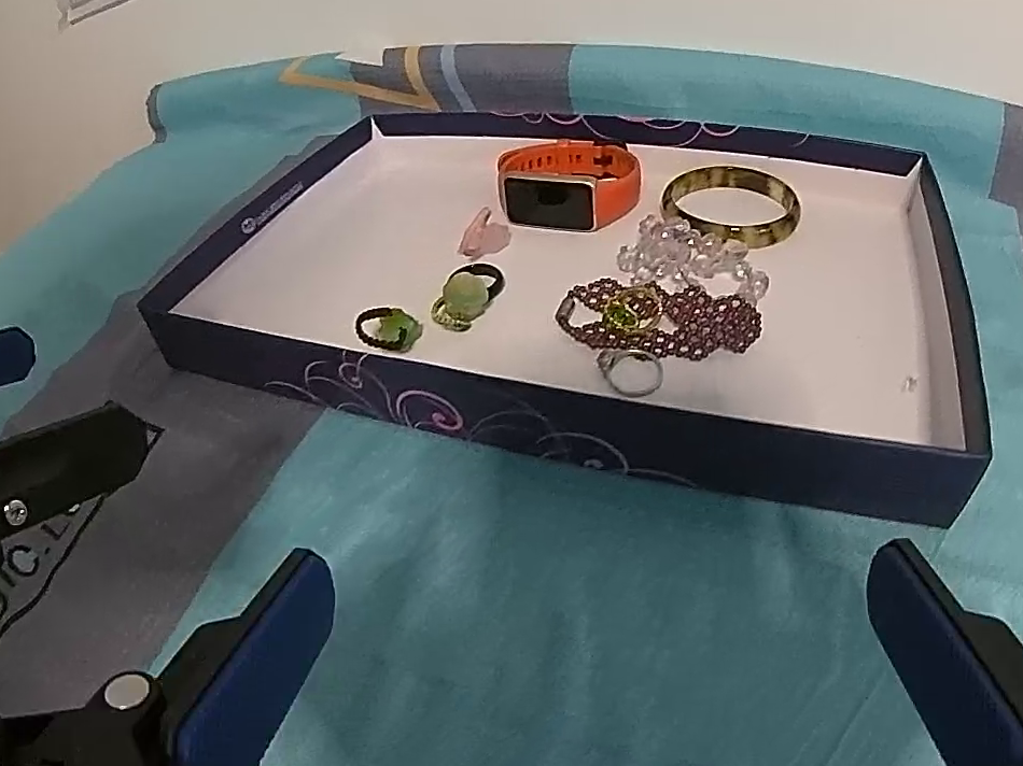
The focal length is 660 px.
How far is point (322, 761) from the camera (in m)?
0.127
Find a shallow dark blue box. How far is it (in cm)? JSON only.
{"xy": [913, 482], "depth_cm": 15.4}
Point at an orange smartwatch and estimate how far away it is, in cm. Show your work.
Position in the image: (578, 186)
Endpoints: (499, 185), (641, 185)
Span in pixels = 641 − 499 = 142 px
True span ≈ 6.2 cm
Depth = focal length × true span ÷ span in pixels = 660 × 6.2 ÷ 142 = 28.8 cm
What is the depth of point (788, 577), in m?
0.158
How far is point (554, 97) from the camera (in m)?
0.381
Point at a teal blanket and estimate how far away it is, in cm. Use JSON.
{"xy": [602, 749], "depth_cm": 13.0}
